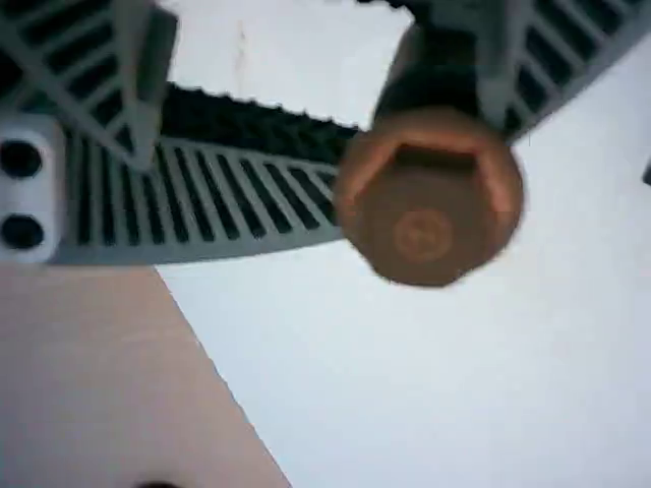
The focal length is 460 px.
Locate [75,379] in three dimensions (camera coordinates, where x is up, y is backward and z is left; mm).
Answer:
(-71, -241, 130)

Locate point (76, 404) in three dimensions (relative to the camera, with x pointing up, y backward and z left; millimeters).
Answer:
(-82, -235, 126)

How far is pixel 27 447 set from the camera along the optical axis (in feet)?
0.709

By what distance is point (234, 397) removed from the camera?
0.882 ft

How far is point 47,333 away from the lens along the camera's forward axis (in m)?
0.247

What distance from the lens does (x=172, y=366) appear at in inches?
10.40

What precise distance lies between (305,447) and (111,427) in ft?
0.349

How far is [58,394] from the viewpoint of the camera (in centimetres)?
23.4

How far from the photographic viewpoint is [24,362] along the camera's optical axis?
9.28 inches

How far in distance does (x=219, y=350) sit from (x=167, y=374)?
33 mm

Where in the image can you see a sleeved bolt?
[426,198]

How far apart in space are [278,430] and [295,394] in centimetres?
2.4

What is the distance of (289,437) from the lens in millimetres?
269

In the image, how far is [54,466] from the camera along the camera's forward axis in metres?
0.216
